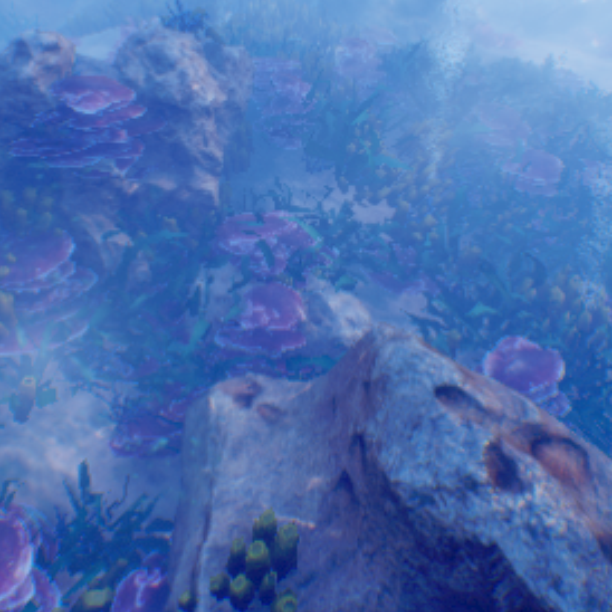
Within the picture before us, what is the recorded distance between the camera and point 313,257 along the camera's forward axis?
9.53 metres

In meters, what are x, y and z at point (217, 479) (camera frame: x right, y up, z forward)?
(-0.76, -1.41, 6.59)

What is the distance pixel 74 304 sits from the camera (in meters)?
8.34

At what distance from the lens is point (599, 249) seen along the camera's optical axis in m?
10.3

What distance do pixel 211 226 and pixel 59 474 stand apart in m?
3.37

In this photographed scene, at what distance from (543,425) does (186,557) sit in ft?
10.2

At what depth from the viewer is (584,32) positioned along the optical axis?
27144mm

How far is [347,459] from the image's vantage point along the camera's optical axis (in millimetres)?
6066

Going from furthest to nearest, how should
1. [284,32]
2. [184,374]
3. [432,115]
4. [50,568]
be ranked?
[284,32], [432,115], [184,374], [50,568]

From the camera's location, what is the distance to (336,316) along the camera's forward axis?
29.2 feet

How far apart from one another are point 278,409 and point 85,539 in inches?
82.2

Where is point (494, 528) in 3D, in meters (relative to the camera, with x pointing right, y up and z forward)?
(1.23, -1.38, 5.09)

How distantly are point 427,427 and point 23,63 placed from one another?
5.87 meters

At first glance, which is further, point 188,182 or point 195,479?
point 188,182

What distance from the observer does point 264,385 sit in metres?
7.35

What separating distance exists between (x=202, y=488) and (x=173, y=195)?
411cm

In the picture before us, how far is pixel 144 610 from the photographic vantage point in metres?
6.45

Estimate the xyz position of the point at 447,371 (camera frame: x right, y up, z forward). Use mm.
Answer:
(1078, -445, 5663)

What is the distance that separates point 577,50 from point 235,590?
26.0 metres

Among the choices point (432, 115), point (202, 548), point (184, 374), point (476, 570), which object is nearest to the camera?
point (476, 570)

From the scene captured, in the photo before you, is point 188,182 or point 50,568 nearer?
point 50,568

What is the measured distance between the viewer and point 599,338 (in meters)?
9.40

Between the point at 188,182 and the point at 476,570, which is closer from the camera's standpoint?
the point at 476,570
